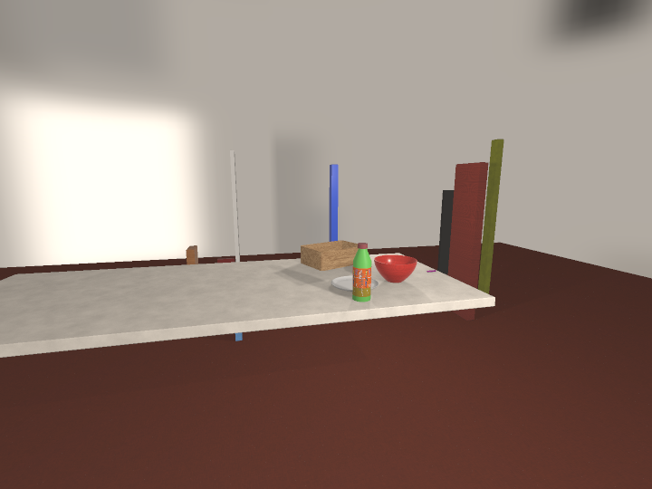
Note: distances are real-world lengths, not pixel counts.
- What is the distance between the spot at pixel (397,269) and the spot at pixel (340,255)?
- roughly 307 millimeters
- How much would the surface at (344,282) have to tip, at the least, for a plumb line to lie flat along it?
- roughly 87 degrees
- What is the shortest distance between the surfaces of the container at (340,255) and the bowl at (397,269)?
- roughly 178 millimeters
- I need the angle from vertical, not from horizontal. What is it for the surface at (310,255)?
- roughly 0 degrees
